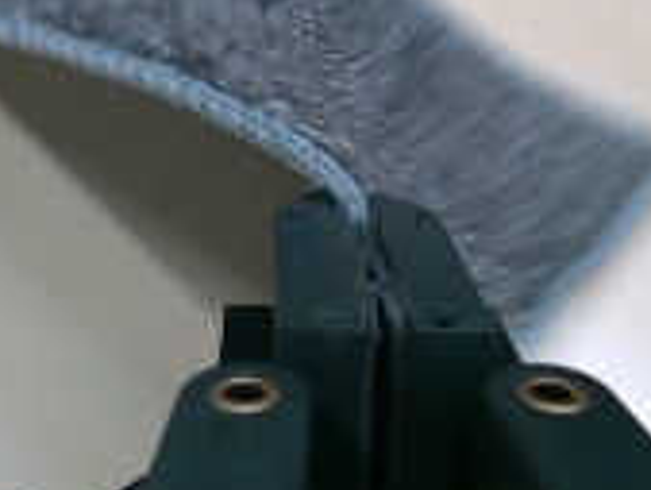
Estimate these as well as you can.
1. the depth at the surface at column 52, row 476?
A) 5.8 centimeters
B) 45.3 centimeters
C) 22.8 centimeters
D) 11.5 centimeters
C
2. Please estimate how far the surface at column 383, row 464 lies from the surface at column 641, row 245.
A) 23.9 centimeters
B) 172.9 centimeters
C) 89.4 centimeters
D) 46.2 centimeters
A
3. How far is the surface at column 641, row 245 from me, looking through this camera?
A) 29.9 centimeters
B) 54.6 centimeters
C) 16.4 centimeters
A
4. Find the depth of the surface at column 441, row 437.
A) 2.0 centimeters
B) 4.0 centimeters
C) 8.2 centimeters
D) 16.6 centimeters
C
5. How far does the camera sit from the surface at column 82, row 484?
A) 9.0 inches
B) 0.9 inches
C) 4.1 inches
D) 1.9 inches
A
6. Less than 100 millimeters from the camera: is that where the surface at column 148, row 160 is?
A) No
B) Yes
A
